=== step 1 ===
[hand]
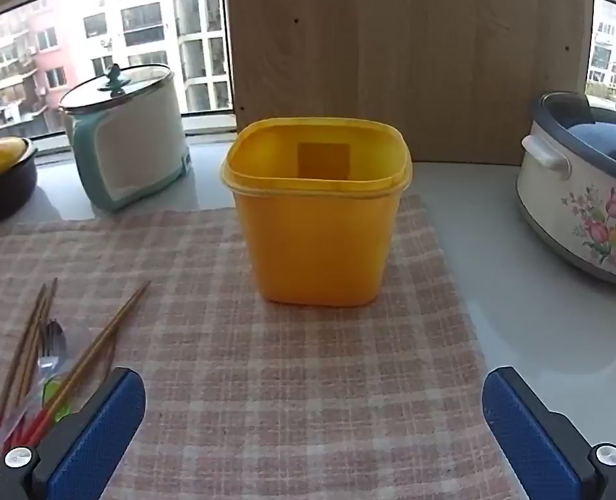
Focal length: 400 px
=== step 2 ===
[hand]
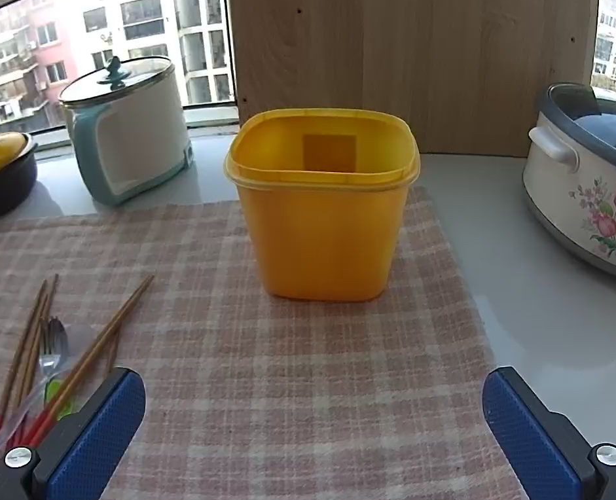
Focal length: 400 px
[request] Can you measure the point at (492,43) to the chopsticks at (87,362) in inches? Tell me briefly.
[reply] 25 in or so.
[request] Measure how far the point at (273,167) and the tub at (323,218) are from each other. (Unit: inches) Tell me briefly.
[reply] 4 in or so.
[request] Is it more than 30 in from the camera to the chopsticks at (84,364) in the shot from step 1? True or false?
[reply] False.
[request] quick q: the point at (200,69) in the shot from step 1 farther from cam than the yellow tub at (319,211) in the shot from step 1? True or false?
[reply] True.
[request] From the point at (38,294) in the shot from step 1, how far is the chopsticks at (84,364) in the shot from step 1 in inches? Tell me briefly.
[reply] About 6 in.
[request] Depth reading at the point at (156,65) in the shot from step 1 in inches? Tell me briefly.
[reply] 21 in or so.
